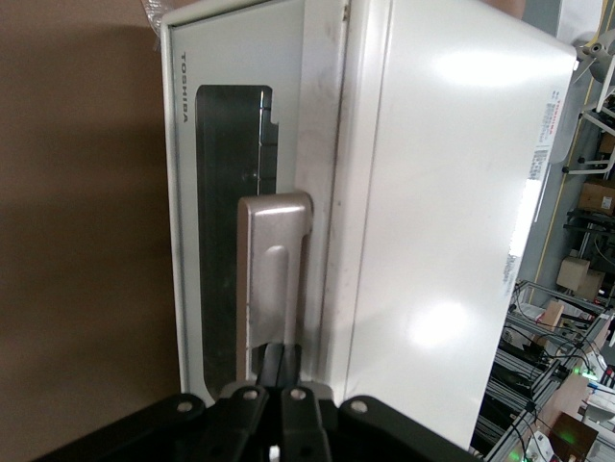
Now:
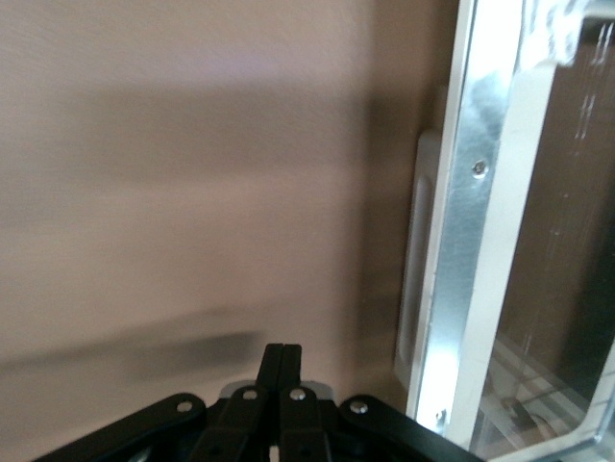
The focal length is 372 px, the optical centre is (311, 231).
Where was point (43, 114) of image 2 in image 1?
out of view
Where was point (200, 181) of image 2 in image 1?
out of view
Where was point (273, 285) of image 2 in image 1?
out of view
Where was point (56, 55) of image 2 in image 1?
out of view
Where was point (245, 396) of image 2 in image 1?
on the gripper
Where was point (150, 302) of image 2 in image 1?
out of view
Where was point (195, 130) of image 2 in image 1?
out of view
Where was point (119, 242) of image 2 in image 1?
out of view
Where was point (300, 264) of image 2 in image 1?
out of view
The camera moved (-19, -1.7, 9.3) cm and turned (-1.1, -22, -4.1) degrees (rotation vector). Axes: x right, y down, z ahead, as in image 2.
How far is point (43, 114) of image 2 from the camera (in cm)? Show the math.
Same point in image 1: out of view, so can't triangulate
Estimated depth ≈ 12.2 cm
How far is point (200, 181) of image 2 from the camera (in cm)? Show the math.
Same point in image 1: out of view, so can't triangulate
Estimated depth ≈ 14.6 cm
